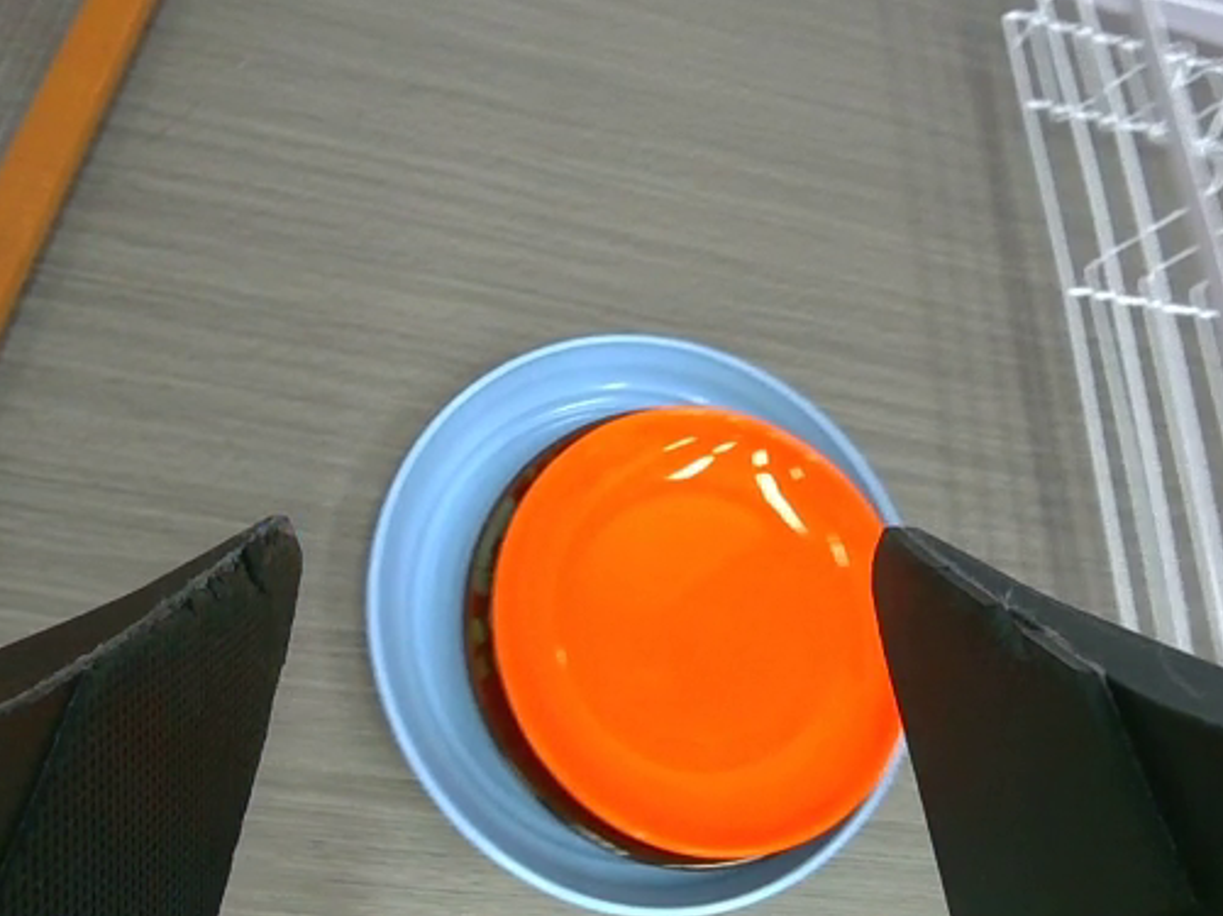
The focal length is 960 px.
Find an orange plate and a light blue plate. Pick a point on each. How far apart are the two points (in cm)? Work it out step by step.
Orange plate: at (689, 643), depth ≈ 33.0 cm
Light blue plate: at (570, 387), depth ≈ 35.9 cm
Gap in the image plane ≈ 9.9 cm
Depth gap = 35.9 - 33.0 = 2.9 cm
Straight-line distance = sqrt(gap in the image plane^2 + depth gap^2) = sqrt(9.9^2 + 2.9^2) = 10.3 cm
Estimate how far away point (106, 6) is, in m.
0.366
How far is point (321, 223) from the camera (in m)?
0.377
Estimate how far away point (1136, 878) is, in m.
0.080
